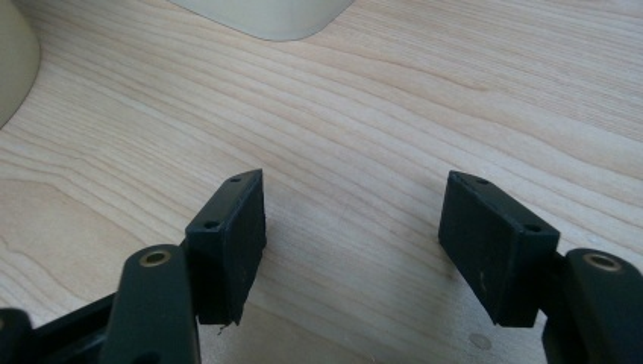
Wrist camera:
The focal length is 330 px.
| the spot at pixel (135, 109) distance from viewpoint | 0.137 m |
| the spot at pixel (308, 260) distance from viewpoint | 0.105 m |
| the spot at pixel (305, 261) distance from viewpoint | 0.104 m |
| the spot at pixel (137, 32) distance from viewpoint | 0.162 m |
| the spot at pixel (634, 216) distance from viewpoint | 0.111 m |
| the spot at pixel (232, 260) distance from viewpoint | 0.069 m |
